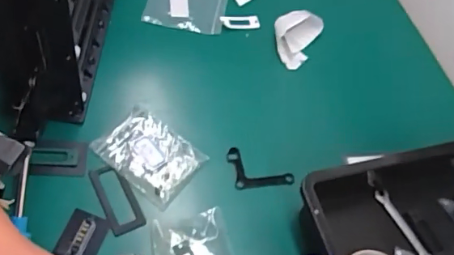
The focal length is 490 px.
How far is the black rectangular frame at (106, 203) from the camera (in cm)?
62.6
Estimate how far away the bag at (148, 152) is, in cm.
65.0
